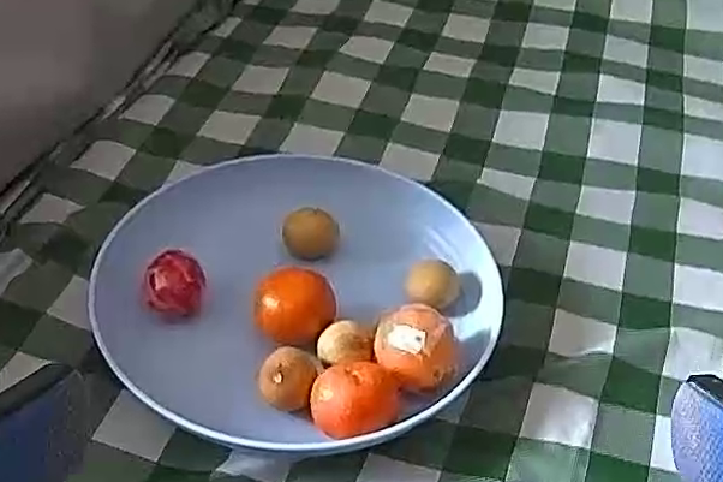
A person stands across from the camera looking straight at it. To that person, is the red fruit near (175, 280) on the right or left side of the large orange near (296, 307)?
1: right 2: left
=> 1
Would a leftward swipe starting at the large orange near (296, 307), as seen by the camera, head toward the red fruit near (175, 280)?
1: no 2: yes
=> 2
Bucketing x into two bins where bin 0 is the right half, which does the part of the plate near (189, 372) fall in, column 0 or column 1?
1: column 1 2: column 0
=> 1
